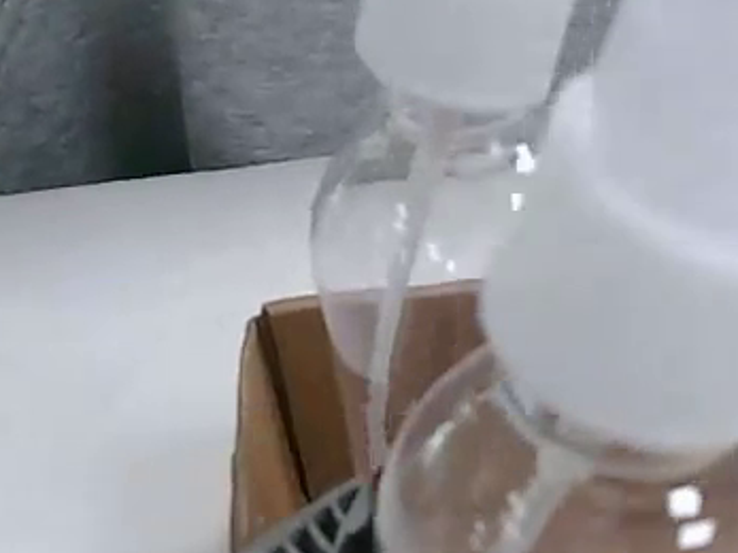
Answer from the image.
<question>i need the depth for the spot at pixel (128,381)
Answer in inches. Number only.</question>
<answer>9.1</answer>
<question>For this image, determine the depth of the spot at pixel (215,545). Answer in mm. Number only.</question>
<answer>192</answer>
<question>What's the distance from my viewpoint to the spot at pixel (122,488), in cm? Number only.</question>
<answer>20.7</answer>
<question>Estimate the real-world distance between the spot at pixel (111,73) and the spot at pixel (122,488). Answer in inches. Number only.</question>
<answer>6.9</answer>
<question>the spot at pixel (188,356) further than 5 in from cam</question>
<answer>yep</answer>
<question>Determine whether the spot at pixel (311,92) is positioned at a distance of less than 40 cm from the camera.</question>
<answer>yep</answer>
